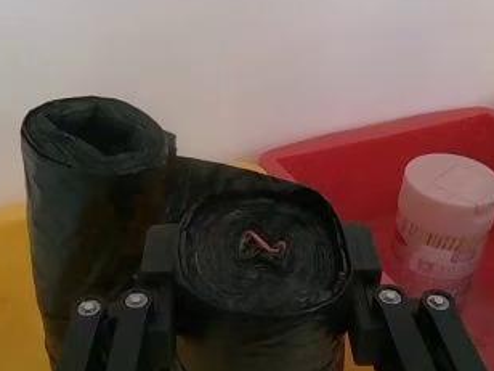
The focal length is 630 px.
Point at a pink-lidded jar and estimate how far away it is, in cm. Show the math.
Location: (451, 193)
Endpoints: (397, 216), (486, 237)
Apparent size = √((486 − 397)² + (237 − 216)²) = 91 px
Actual size ≈ 4.8 cm
Depth = focal length × actual size ÷ apparent size = 630 × 4.8 ÷ 91 = 33.2 cm
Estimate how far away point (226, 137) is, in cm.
36.2
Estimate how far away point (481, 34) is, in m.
0.421
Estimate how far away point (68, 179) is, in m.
0.196
